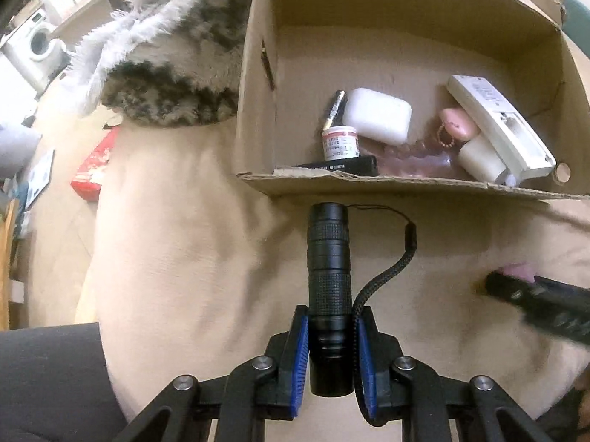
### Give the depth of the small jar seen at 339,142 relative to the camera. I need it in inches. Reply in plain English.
From the viewpoint of this photo, the small jar seen at 339,142 is 7 inches away.

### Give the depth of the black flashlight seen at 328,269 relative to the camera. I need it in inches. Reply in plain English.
From the viewpoint of this photo, the black flashlight seen at 328,269 is 4 inches away.

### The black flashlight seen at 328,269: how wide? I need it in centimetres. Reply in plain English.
The black flashlight seen at 328,269 has a width of 2 centimetres.

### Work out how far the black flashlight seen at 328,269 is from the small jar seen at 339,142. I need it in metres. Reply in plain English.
The vector from the black flashlight seen at 328,269 to the small jar seen at 339,142 has a length of 0.10 metres.

